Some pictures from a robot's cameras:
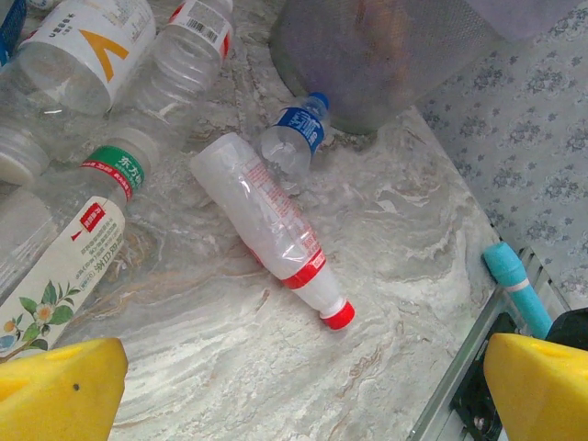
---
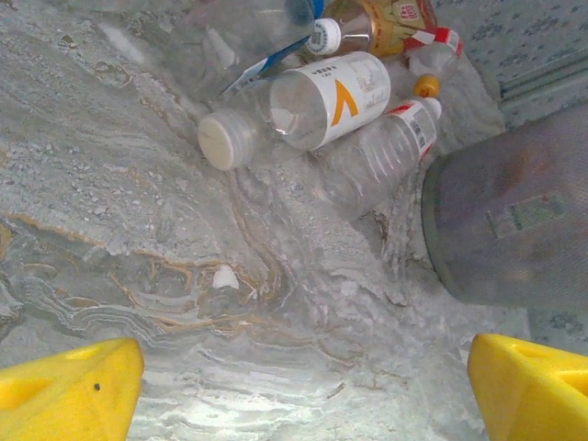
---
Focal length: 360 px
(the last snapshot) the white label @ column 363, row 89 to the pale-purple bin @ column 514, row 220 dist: 0.210 metres.
